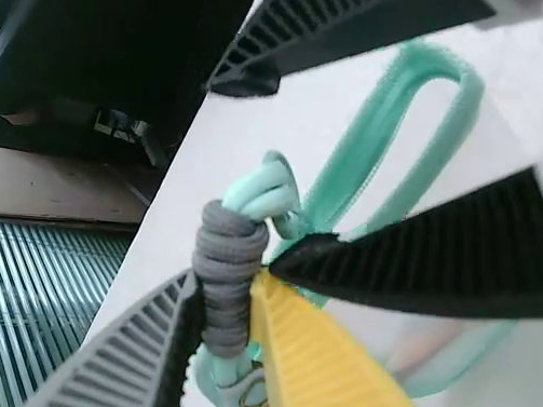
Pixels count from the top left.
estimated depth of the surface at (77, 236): 1166 millimetres
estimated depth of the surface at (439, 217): 95 millimetres
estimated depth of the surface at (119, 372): 91 millimetres
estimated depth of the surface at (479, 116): 350 millimetres
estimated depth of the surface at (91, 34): 613 millimetres
